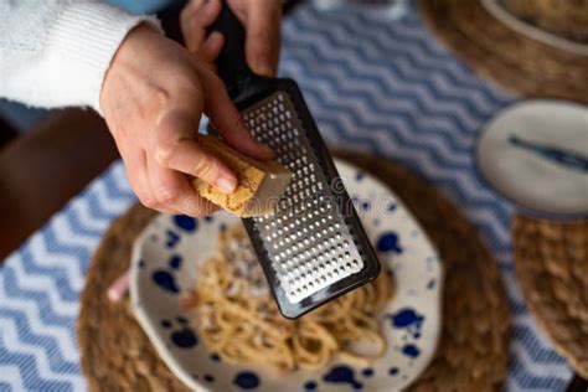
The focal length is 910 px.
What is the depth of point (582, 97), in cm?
84.3
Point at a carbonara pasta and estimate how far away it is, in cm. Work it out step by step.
Location: (266, 329)
Edges: (191, 294), (385, 341)
Apparent span = √((385 - 191)² + (341 - 294)²) = 200 px
Actual span ≈ 15.1 cm
Depth = focal length × actual span / apparent span = 910 × 15.1 / 200 = 68.7 cm
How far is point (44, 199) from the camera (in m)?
0.78
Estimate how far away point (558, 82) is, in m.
0.86
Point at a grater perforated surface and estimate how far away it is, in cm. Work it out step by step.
Location: (302, 207)
Edges: (274, 93), (321, 287)
Apparent span = √((321 - 274)² + (287 - 93)²) = 200 px
Actual span ≈ 13.5 cm
Depth = focal length × actual span / apparent span = 910 × 13.5 / 200 = 61.4 cm
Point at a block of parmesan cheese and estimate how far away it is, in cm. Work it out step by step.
Location: (248, 182)
Edges: (199, 144), (278, 199)
Apparent span = √((278 - 199)² + (199 - 144)²) = 96 px
Actual span ≈ 5.9 cm
Depth = focal length × actual span / apparent span = 910 × 5.9 / 96 = 55.9 cm
